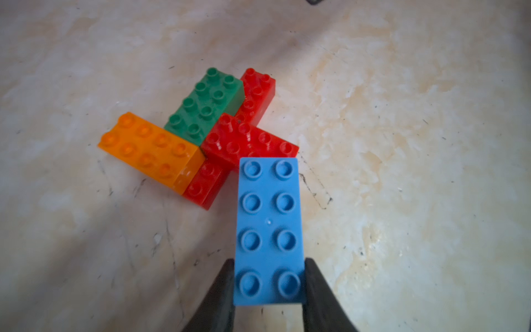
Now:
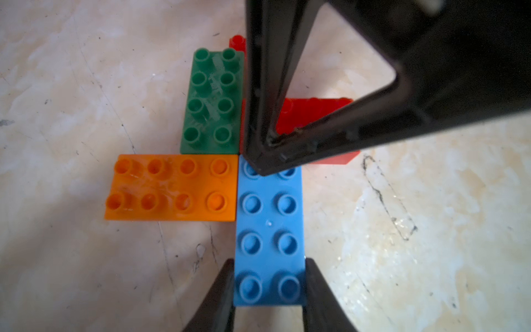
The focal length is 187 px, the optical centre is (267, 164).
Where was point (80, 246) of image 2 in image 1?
[48, 249]
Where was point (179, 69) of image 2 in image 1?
[140, 96]
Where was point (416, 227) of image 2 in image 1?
[331, 198]
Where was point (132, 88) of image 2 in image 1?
[98, 114]
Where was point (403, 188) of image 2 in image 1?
[321, 170]
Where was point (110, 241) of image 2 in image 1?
[77, 240]
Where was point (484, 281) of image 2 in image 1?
[383, 232]
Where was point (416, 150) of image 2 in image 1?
[329, 141]
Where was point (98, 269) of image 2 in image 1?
[65, 266]
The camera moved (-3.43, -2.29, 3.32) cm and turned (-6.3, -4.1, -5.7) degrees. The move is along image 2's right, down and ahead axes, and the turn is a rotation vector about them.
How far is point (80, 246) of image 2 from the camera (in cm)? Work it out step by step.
In image 1: (48, 249)
Lens distortion: small
With the camera's turn undone = (48, 249) rotated by (6.3, 4.1, 5.7) degrees = (78, 201)
Parallax in y = 201 − 246 = -45 px
Pixels from centre = 201 − 164 = 37 px
Depth = (focal length × move down − pixels from centre × move ahead) / parallax = (187 × (-2.29) − 37 × 3.32) / (-45) = (-428.23 − 122.84) / (-45) = -551.07 / (-45) = 12.2 cm
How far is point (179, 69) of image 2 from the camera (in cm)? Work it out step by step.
In image 1: (140, 96)
Lens distortion: small, but non-square pixels can throw off triangulation
Estimated depth ≈ 15.7 cm
